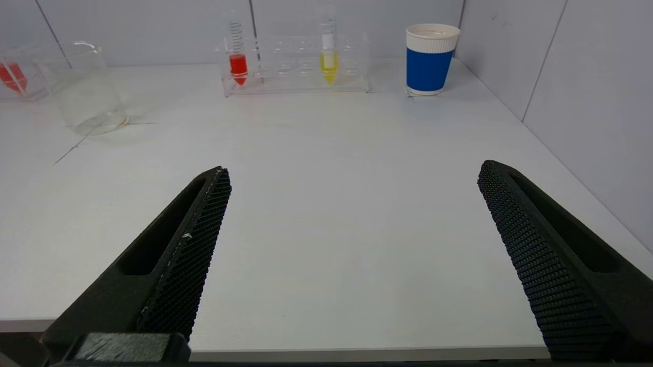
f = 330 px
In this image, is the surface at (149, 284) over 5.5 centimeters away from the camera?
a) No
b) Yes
b
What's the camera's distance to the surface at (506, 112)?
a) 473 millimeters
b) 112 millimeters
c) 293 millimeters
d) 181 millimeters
a
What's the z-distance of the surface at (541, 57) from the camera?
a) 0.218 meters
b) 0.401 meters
b
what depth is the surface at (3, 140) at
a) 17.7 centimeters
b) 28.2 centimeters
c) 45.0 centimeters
c
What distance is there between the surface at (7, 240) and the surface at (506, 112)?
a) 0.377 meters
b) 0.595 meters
b
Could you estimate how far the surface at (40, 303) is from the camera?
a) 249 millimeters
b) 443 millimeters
a
